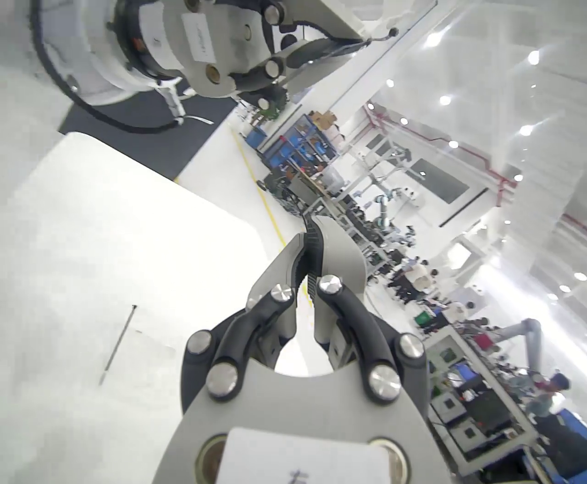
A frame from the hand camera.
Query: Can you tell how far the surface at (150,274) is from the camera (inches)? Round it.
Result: 15 inches.
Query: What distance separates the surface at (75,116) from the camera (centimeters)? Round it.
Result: 111 centimeters.
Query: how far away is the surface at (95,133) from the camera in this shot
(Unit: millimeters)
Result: 1227 millimeters.
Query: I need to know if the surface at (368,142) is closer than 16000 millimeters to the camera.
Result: Yes.
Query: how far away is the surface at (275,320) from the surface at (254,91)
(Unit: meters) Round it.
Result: 0.14 meters.
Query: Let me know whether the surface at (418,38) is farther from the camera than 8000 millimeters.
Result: No.
